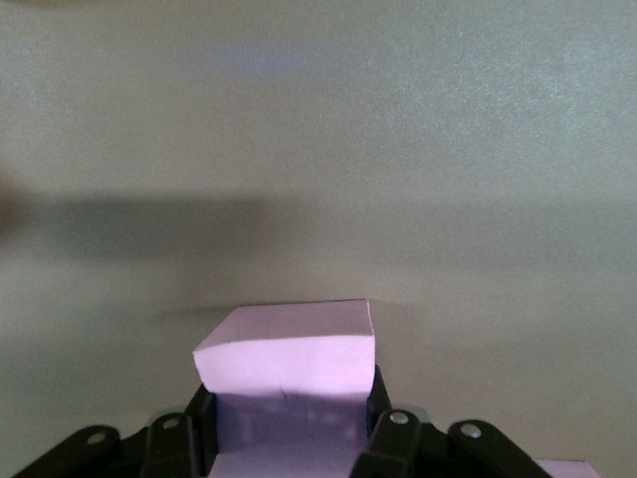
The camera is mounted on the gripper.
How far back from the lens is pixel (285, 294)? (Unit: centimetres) 18.7 centimetres.
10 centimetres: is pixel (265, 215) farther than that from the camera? yes
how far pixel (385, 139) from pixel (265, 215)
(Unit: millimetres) Looks like 64 millimetres.
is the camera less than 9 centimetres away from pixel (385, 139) no
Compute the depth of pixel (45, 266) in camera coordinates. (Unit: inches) About 7.4 inches.
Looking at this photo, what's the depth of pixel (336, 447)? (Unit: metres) It's about 0.123 metres away.
